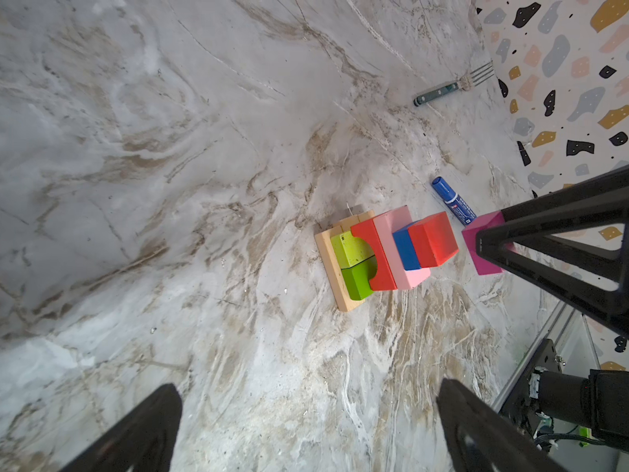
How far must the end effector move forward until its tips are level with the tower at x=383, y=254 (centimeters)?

around 13.2 cm

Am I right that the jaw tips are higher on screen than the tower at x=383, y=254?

no

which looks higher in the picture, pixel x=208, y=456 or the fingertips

the fingertips

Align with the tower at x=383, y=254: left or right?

right

